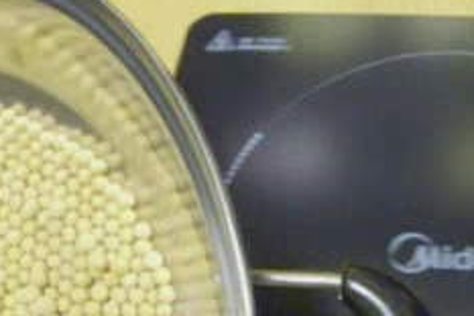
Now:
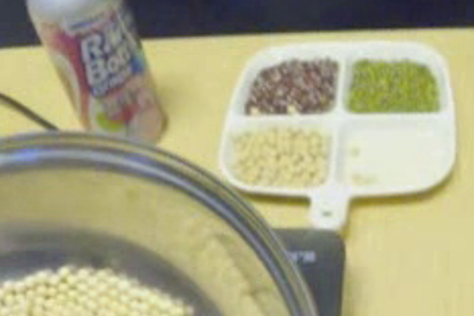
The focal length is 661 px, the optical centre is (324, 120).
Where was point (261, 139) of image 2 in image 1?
out of view
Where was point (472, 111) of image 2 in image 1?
out of view
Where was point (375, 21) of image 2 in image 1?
out of view
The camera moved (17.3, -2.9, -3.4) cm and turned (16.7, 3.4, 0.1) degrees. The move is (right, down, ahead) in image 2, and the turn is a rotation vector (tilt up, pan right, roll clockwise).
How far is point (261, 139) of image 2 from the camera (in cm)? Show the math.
Same point in image 1: out of view, so can't triangulate
Estimated depth ~ 45.8 cm
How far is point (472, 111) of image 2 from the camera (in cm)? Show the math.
Same point in image 1: out of view, so can't triangulate
Estimated depth ~ 46.3 cm
